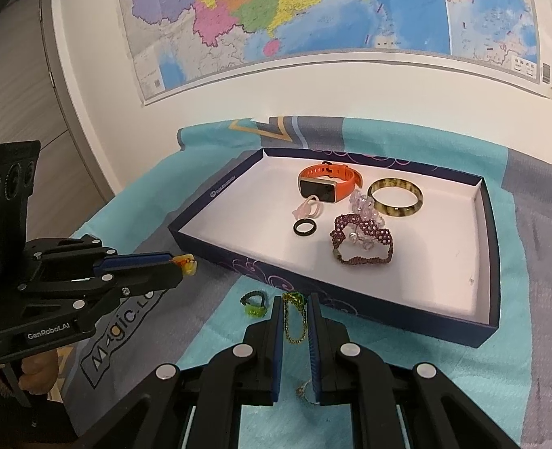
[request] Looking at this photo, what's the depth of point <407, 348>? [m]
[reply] Point <407, 348> sits about 0.129 metres away.
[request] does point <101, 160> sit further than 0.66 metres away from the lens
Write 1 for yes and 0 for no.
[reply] 1
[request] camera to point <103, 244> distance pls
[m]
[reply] Roughly 0.318 metres.
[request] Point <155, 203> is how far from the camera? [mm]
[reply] 367 millimetres, roughly.
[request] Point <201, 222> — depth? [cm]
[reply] Approximately 27.5 centimetres.
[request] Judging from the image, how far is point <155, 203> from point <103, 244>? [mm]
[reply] Straight line: 109 millimetres.
